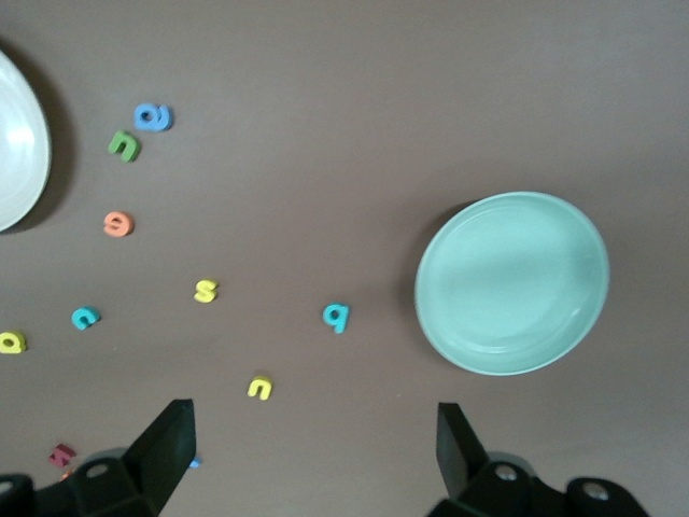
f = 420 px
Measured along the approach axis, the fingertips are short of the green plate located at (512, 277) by 11.1 inches.
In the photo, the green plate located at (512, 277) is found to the right of the gripper.
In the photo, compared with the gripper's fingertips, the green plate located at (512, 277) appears higher.
